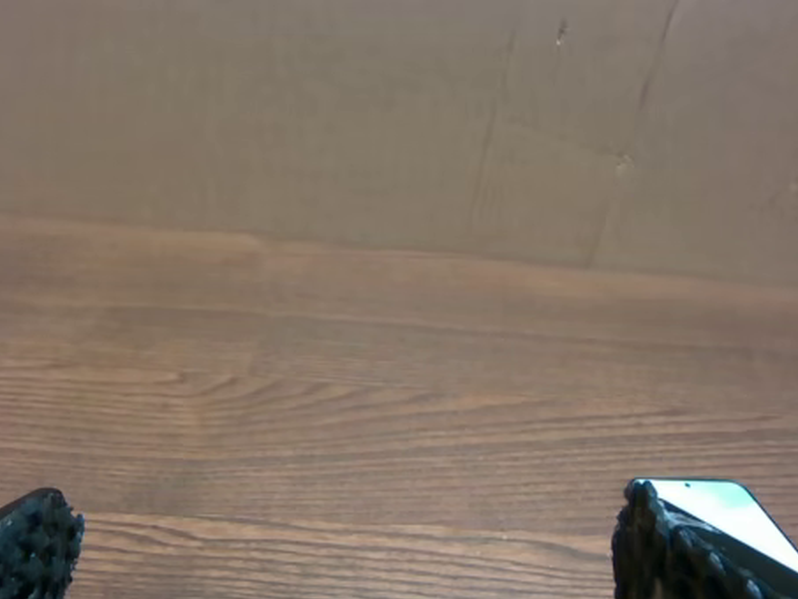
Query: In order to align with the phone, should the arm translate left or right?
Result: right
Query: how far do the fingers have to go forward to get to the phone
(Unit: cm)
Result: 18.0
